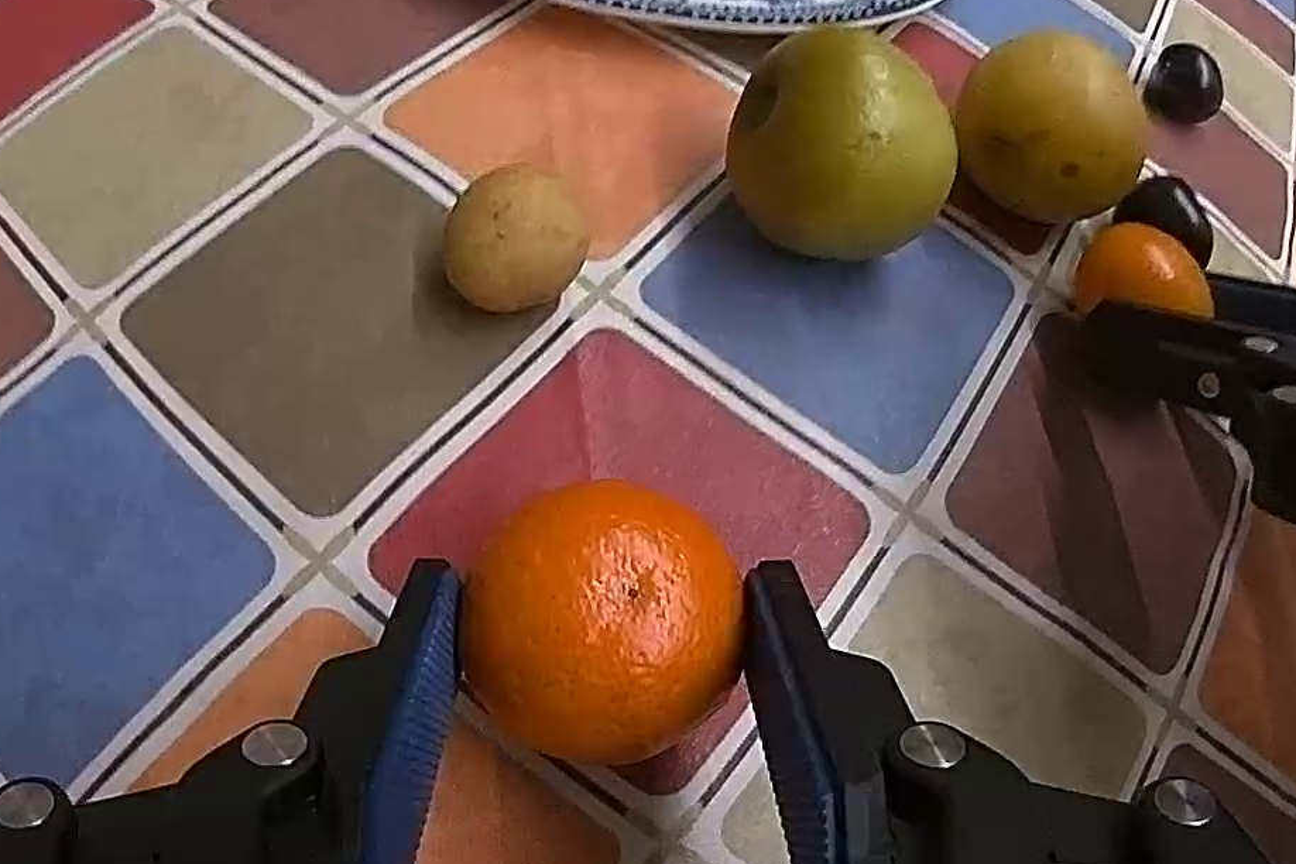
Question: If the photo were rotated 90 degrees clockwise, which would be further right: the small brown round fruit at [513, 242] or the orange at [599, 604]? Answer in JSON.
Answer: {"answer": "the small brown round fruit"}

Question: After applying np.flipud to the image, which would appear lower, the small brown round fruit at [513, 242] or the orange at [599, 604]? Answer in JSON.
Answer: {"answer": "the small brown round fruit"}

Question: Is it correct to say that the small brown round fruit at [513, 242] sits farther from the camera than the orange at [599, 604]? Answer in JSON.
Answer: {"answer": "yes"}

